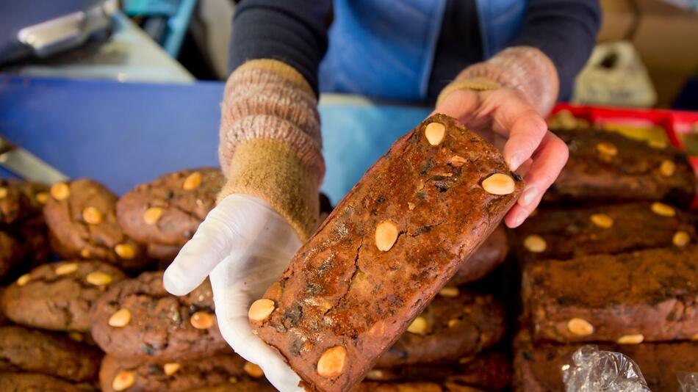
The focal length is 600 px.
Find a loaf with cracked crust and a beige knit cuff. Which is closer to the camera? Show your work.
Loaf with cracked crust: pixel (156, 321), depth: about 58.1 cm
Beige knit cuff: pixel (520, 75), depth: about 65.2 cm
Comparison: 58.1 < 65.2
Answer: loaf with cracked crust
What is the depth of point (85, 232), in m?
0.69
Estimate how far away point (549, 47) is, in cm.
70.5
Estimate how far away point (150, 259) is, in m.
0.70
